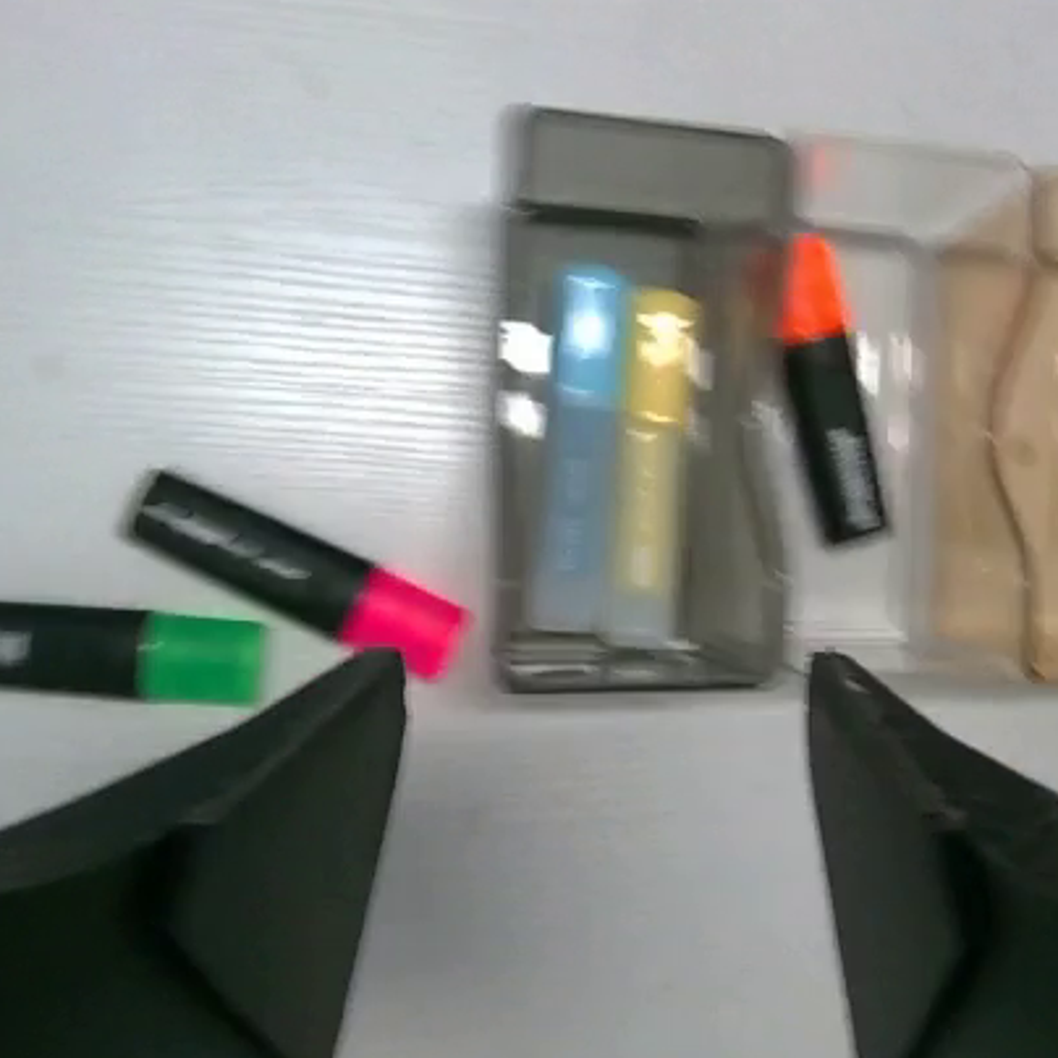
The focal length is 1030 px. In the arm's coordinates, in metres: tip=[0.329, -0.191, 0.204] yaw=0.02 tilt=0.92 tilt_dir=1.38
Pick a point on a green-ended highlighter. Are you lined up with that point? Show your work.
Green-ended highlighter: pixel (124, 653)
Going straight down, the gripper lands at: (469, 614)
Gap right in the image: about -0.101 m
Gap up in the image: about -0.010 m
Image right, in the arm's axes = (cos(yaw), sin(yaw)) = (cos(0.02), sin(0.02)) = (1.000, 0.020)
Image up, in the arm's axes = (-sin(yaw), cos(yaw)) = (-0.020, 1.000)
Move = gap right * image right + gap up * image up = -0.101 * (1.000, 0.020) + (-0.010) * (-0.020, 1.000) = (-0.101, -0.012) m
Target = tip + move = (0.329, -0.191) + (-0.101, -0.012) = (0.228, -0.203) m
Length of the move = sqrt((-0.101)^2 + (-0.012)^2) = 0.102 m
Lined up (within 0.02 m)? 0.102 >= 0.02, so no
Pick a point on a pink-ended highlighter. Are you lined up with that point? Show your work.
Pink-ended highlighter: pixel (234, 546)
Going straight down, the gripper lands at: (469, 614)
Gap right in the image: about -0.071 m
Gap up in the image: about 0.021 m
Image right, in the arm's axes = (cos(yaw), sin(yaw)) = (cos(0.02), sin(0.02)) = (1.000, 0.020)
Image up, in the arm's axes = (-sin(yaw), cos(yaw)) = (-0.020, 1.000)
Move = gap right * image right + gap up * image up = -0.071 * (1.000, 0.020) + 0.021 * (-0.020, 1.000) = (-0.071, 0.020) m
Target = tip + move = (0.329, -0.191) + (-0.071, 0.020) = (0.258, -0.171) m
Length of the move = sqrt((-0.071)^2 + 0.020^2) = 0.074 m
Lined up (within 0.02 m)? 0.074 >= 0.02, so no
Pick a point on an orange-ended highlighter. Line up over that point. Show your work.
Orange-ended highlighter: pixel (828, 415)
Going straight down, the gripper lands at: (469, 614)
Gap right in the image: about 0.119 m
Gap up in the image: about 0.067 m
Image right, in the arm's axes = (cos(yaw), sin(yaw)) = (cos(0.02), sin(0.02)) = (1.000, 0.020)
Image up, in the arm's axes = (-sin(yaw), cos(yaw)) = (-0.020, 1.000)
Move = gap right * image right + gap up * image up = 0.119 * (1.000, 0.020) + 0.067 * (-0.020, 1.000) = (0.118, 0.069) m
Target = tip + move = (0.329, -0.191) + (0.118, 0.069) = (0.447, -0.122) m
Length of the move = sqrt(0.118^2 + 0.069^2) = 0.137 m
Lined up before the move (within 0.02 m)? 0.137 >= 0.02, so no
